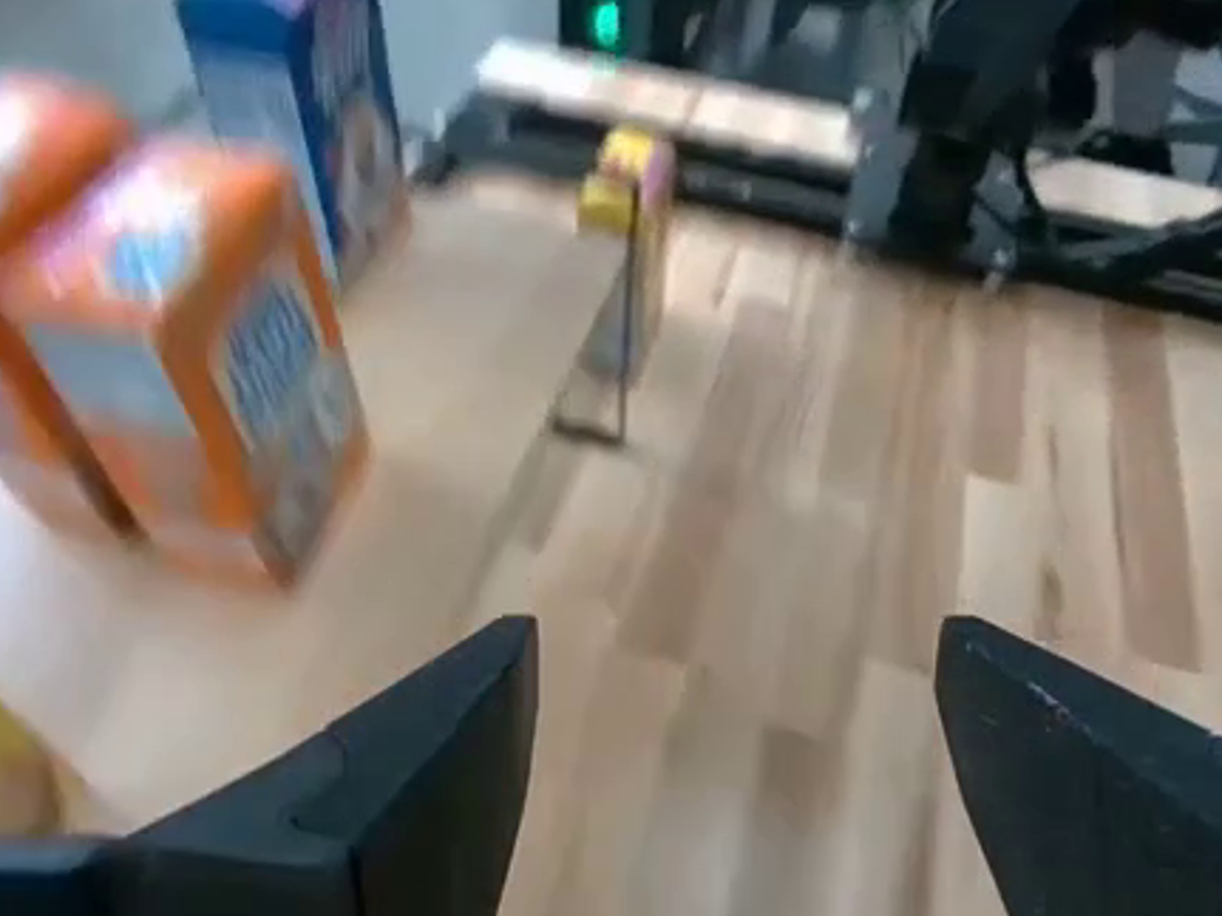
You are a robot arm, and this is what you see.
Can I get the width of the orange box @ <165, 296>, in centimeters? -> roughly 8 centimeters
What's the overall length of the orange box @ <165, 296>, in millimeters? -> roughly 122 millimeters
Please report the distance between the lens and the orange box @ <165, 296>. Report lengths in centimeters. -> roughly 22 centimeters
